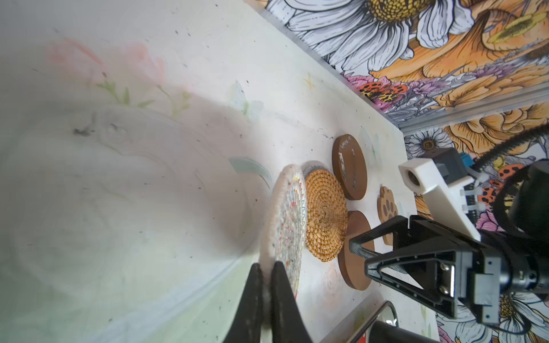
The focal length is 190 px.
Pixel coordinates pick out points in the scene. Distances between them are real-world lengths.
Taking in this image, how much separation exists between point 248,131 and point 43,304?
6.71 inches

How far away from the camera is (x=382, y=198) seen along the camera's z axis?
16.65 inches

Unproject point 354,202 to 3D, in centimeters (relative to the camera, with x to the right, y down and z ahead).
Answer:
(15.4, 6.1, 34.3)

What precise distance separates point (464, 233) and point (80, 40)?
0.362 meters

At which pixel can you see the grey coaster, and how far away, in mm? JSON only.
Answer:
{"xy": [285, 220], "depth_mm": 105}

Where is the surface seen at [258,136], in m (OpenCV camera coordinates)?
(-0.010, -0.030, 0.211)

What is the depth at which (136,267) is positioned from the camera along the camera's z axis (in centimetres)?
12.0

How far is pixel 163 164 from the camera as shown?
14.1 centimetres

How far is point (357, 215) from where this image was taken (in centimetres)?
32.0

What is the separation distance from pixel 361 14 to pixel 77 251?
417 millimetres

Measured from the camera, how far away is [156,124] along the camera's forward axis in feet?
0.469

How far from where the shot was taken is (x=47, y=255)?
3.81 inches

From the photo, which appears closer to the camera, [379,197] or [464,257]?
[464,257]

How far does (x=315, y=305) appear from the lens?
0.226 m

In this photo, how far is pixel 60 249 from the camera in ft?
0.329

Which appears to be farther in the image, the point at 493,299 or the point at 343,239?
the point at 343,239

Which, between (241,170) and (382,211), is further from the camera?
(382,211)

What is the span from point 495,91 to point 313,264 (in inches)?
29.30
